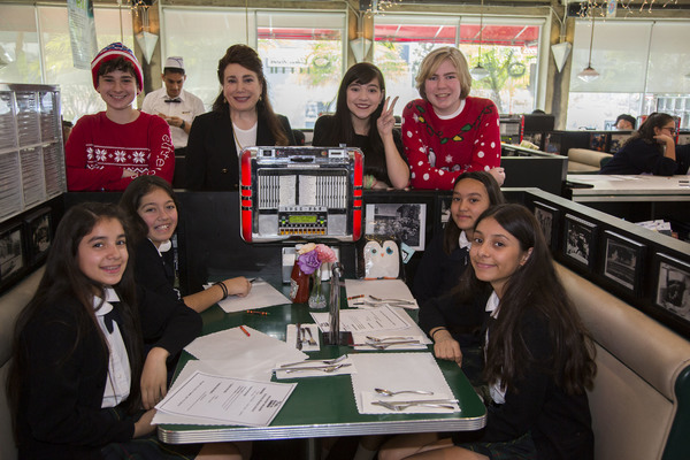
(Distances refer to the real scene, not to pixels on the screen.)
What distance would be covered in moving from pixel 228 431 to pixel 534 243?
1.04 m

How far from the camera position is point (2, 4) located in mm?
9430

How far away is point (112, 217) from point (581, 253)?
1670 millimetres

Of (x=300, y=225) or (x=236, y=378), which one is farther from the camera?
(x=300, y=225)

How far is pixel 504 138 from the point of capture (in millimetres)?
7207

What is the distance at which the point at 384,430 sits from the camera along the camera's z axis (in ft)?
4.57

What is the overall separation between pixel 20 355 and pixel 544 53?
11087 millimetres

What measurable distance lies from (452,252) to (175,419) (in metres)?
1.40

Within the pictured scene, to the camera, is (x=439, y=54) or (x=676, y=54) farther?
(x=676, y=54)

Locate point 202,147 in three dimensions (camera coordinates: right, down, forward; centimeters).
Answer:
(-68, -40, 270)

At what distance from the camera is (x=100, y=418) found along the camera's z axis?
1560 mm

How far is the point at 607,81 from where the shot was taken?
1103cm

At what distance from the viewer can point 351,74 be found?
104 inches

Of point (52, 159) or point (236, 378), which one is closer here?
point (236, 378)

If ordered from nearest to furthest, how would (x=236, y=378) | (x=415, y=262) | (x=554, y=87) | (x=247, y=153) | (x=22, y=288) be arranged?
(x=236, y=378) → (x=22, y=288) → (x=247, y=153) → (x=415, y=262) → (x=554, y=87)

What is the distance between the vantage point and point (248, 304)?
87.8 inches

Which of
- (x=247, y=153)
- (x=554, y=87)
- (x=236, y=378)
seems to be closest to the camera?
(x=236, y=378)

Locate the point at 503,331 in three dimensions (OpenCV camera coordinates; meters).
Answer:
(0.46, 0.30, 1.64)

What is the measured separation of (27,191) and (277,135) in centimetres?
111

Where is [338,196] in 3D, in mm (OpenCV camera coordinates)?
(-26, -142, 2350)

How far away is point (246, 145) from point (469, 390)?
66.0 inches

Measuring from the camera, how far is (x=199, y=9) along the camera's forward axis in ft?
32.6

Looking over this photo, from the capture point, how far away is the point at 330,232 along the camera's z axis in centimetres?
238
